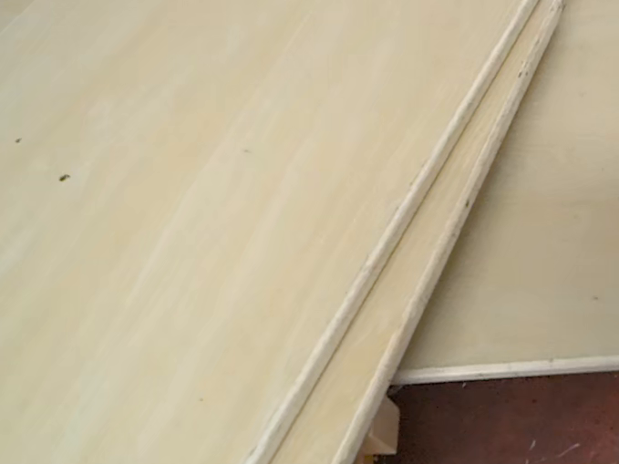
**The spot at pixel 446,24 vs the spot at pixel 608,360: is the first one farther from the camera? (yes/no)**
Yes.

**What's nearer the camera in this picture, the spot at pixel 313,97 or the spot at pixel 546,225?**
spot at pixel 546,225

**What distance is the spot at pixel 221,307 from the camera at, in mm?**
243

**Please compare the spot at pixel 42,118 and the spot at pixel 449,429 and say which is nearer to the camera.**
spot at pixel 449,429

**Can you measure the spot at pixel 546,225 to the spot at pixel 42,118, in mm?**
254

